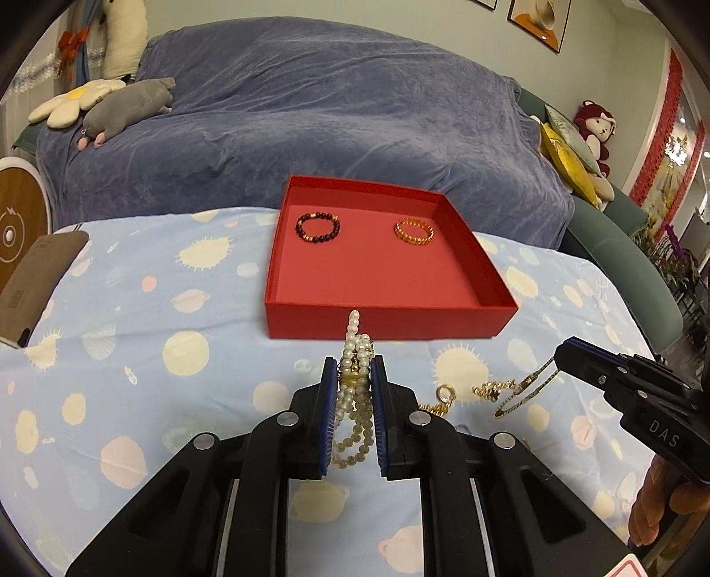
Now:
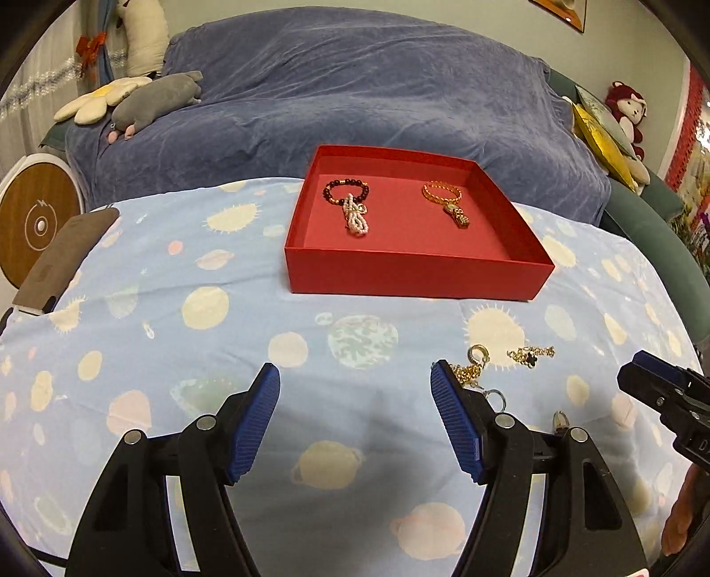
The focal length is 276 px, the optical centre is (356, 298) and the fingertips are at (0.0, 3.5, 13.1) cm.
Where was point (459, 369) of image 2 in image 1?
[428, 408]
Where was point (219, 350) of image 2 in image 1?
[205, 398]
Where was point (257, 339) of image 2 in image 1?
[240, 387]
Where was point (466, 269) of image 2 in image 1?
[435, 315]
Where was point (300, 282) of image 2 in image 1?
[278, 329]
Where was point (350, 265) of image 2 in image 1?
[325, 315]
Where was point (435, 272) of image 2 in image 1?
[405, 319]
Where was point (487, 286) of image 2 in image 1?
[454, 328]
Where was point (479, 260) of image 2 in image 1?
[448, 309]
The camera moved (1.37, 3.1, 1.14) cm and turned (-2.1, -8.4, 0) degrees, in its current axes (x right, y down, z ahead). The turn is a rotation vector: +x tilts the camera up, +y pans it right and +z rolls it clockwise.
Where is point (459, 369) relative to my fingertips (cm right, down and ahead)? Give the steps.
Match in image 1: (428, 408)
Lens distortion: too large to triangulate
Depth by eye ≈ 19.5 cm
Right of the camera ≈ 7.8 cm
Down from the camera ≈ 5.4 cm
Offset = (right, down, depth) - fingertips = (7.8, 5.4, 19.5) - (0.0, 3.5, 13.1) = (7.8, 1.9, 6.4) cm
Between the fingers? no
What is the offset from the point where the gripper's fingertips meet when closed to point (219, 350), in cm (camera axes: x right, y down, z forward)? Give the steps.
Match in image 1: (205, 398)
Lens distortion: too large to triangulate
Depth by eye ≈ 18.7 cm
Right of the camera ≈ -10.3 cm
Down from the camera ≈ 3.9 cm
Offset = (right, down, depth) - fingertips = (-10.3, 3.9, 18.7) - (0.0, 3.5, 13.1) = (-10.3, 0.4, 5.6) cm
Between the fingers? no
